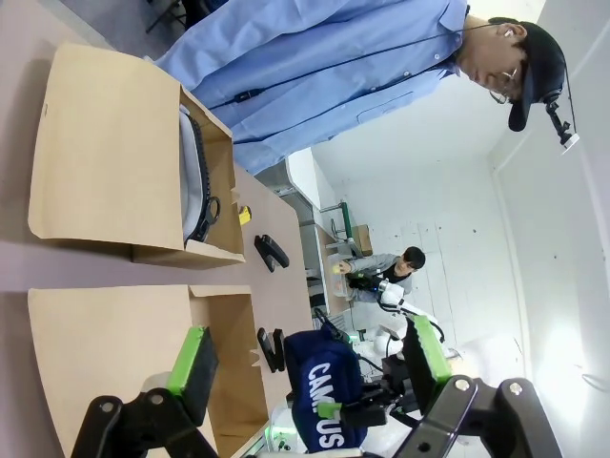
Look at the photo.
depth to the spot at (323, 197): 221 cm
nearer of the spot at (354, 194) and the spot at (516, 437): the spot at (516, 437)
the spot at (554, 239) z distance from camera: 265 cm
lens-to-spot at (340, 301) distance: 240 cm
